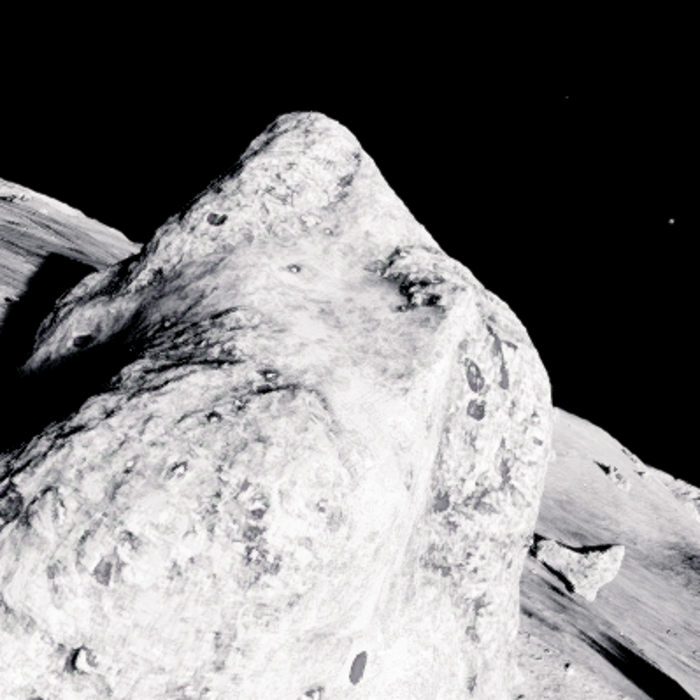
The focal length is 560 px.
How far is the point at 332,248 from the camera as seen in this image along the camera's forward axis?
2476 mm

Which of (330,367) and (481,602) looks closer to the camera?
(330,367)

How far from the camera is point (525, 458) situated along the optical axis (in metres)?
2.16

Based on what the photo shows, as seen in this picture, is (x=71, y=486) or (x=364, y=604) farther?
(x=364, y=604)

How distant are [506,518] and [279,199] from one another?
1.68m

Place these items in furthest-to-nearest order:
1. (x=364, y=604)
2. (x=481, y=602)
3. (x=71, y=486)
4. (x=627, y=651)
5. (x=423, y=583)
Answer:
(x=627, y=651)
(x=481, y=602)
(x=423, y=583)
(x=364, y=604)
(x=71, y=486)

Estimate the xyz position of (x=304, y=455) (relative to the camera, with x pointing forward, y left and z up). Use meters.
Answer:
(1.44, 0.12, -0.26)

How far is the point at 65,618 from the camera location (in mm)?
1235

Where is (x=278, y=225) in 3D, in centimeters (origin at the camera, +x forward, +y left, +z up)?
(253, 33, 58)

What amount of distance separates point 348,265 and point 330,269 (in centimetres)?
9

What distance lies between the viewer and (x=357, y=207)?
2.63 meters

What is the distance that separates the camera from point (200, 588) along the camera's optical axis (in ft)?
4.21

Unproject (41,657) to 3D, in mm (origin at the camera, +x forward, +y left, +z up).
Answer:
(1241, 662, -653)

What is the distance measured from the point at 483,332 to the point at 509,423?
356mm

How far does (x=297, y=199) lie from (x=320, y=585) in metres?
1.75

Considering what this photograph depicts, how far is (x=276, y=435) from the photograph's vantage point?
4.73 ft

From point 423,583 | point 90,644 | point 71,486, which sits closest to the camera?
point 90,644

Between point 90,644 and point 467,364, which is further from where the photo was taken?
point 467,364

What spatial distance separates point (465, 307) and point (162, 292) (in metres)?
1.27

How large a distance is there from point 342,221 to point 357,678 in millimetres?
1783

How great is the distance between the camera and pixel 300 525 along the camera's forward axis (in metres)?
1.36

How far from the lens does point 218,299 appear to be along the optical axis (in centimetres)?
213

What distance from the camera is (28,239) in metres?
11.4
